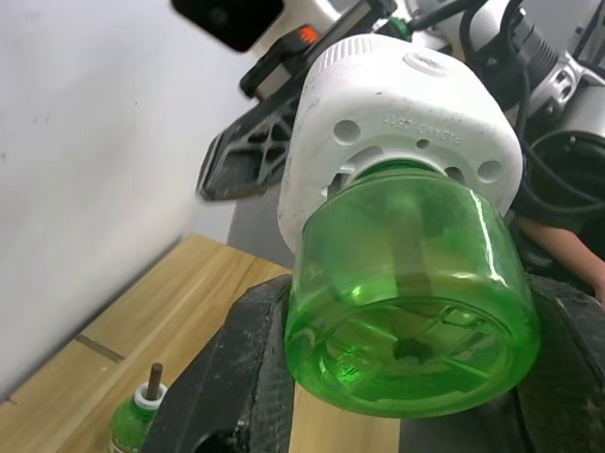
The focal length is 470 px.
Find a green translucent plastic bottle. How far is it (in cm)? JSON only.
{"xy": [413, 322], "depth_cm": 7.4}
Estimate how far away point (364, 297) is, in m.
0.07
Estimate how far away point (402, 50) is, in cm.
11.7
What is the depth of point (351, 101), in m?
0.10
